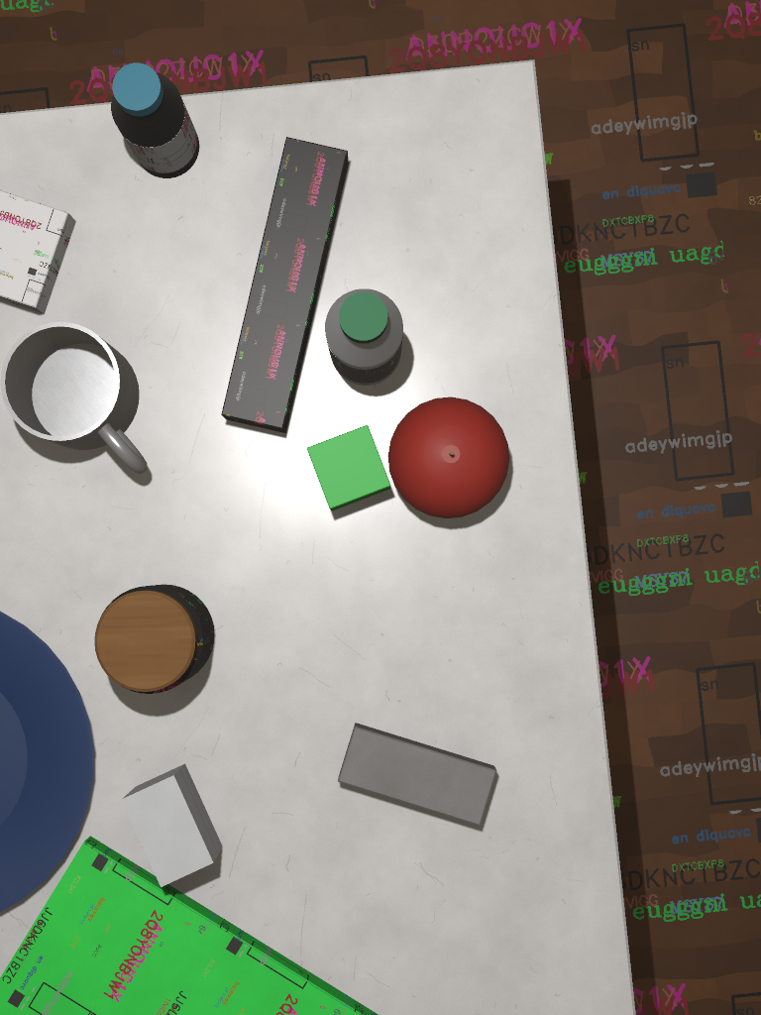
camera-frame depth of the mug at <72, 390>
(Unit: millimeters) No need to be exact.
1083

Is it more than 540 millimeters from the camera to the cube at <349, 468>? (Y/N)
Y

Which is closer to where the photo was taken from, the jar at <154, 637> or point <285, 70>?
jar at <154, 637>

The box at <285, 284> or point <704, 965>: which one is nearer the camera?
box at <285, 284>

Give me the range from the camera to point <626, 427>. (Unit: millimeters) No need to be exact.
1767

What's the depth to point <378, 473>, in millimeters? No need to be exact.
1040

